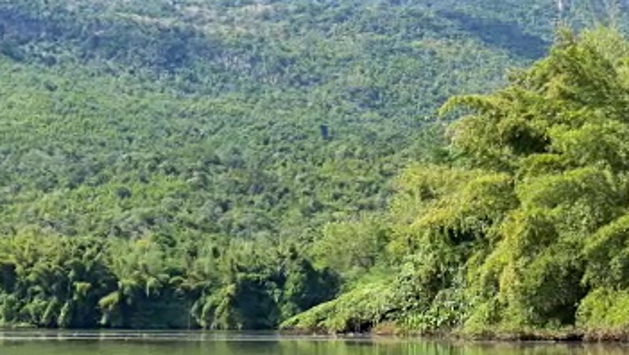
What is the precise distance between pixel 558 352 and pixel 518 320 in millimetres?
7661

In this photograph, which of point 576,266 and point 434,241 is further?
point 434,241

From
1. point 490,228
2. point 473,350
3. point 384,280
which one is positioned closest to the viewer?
point 473,350

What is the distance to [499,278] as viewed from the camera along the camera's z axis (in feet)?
134

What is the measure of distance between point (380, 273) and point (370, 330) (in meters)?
9.60

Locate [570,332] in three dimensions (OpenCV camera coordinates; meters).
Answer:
(8.28, 5.02, 39.49)

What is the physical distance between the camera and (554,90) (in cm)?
4142

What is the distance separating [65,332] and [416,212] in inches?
1178

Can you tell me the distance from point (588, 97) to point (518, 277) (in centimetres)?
645

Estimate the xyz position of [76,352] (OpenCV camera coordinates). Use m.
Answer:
(-7.87, 5.79, 41.40)

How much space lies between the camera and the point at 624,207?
122 ft

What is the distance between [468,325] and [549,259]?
643 centimetres

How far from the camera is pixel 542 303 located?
4013 cm

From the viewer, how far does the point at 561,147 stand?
3894 cm

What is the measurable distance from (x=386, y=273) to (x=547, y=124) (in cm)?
2100

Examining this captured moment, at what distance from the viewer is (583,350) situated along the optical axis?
112 ft

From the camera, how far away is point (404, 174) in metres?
49.9

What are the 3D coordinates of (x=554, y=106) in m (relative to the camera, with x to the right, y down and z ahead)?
(8.19, -2.42, 41.67)

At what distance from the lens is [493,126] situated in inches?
1694

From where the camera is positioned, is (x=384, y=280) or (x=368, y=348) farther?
(x=384, y=280)

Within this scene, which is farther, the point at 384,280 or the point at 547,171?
the point at 384,280

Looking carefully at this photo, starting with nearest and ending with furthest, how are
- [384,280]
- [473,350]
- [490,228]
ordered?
[473,350]
[490,228]
[384,280]

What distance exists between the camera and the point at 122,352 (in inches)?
1635
